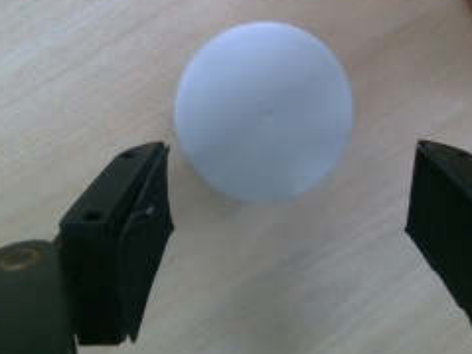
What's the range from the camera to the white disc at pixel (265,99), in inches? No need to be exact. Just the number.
4

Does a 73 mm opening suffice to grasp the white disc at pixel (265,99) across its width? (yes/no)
Yes

